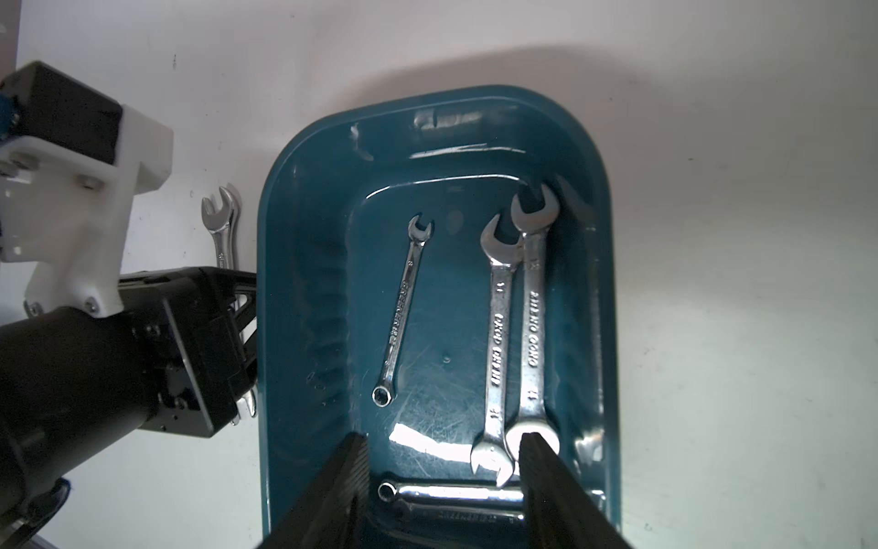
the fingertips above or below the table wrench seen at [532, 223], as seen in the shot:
below
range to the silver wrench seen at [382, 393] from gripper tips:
12.0 centimetres
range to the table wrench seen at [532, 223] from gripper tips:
12.4 centimetres
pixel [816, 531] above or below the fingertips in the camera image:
below
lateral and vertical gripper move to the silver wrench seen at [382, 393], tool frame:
left: 3.8 centimetres / down: 7.2 centimetres
